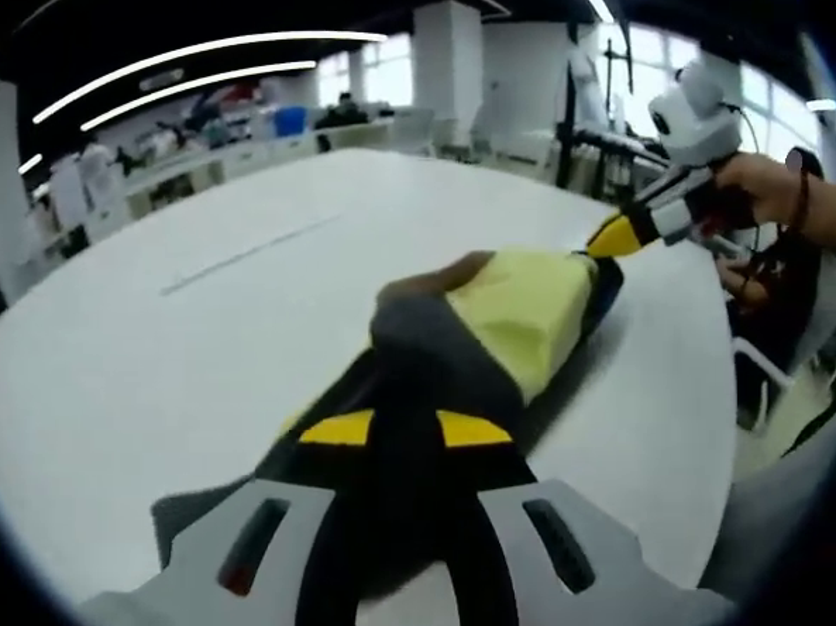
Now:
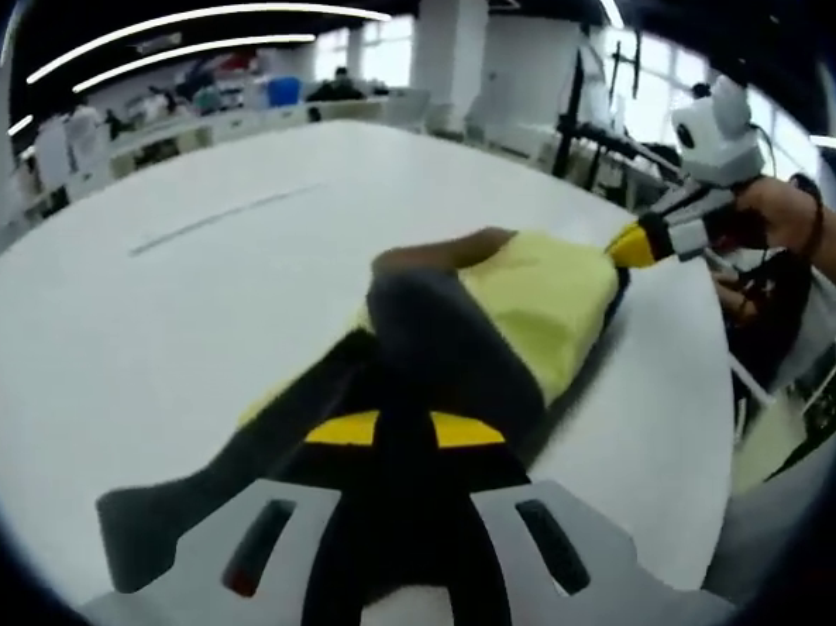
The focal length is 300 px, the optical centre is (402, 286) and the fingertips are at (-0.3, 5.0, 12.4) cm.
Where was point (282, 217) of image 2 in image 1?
[299, 254]
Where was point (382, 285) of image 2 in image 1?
[383, 313]
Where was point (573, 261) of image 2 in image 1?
[544, 270]
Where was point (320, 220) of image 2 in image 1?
[334, 255]
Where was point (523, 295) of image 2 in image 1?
[501, 307]
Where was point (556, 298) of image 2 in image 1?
[530, 305]
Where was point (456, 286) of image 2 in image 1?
[442, 308]
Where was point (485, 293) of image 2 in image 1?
[469, 310]
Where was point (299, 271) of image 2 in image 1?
[317, 303]
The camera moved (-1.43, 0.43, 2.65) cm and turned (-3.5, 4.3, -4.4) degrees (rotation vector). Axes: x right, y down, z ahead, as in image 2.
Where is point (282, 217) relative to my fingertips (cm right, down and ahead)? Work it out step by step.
Match in image 1: (299, 254)
Lens distortion: small
Corrected for the turn = (299, 254) rotated by (3.5, -4.3, 4.4) degrees = (276, 225)
Parallax in y = 225 - 217 = 8 px, too small to triangulate
Depth by eye ≈ 31.0 cm
Right of the camera ≈ -13.3 cm
Down from the camera ≈ -7.7 cm
From the fingertips = (right, down, depth) - fingertips = (-13.3, -7.7, 31.0) - (-0.3, 5.0, 12.4) = (-13.0, -12.7, 18.6) cm
Would closing now pinch that exact spot? no
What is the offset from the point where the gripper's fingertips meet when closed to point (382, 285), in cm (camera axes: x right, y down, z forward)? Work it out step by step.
Match in image 1: (383, 313)
Lens distortion: small
Corrected for the turn = (383, 313) rotated by (3.5, -4.3, 4.4) degrees = (359, 292)
Parallax in x = 359 - 382 = -23 px
Pixels from centre = 359 - 402 = -43 px
Depth = (focal length · move right - pixels from centre · move ahead) / parallax = (300 · (-1.43) - (-43) · 2.65) / (-23) = (-429 - (-113.95)) / (-23) = -315.05 / (-23) = 13.7 cm
Right of the camera = (x - centre x) · depth / focal length = (382 - 402) · 13.7 / 300 = -0.9 cm
Down from the camera = (y - centre y) · depth / focal length = (285 - 286) · 13.7 / 300 = 0.0 cm
From the fingertips = (right, down, depth) - fingertips = (-0.9, 0.0, 13.7) - (-0.3, 5.0, 12.4) = (-0.6, -5.0, 1.3) cm
Would closing now pinch that exact spot? no
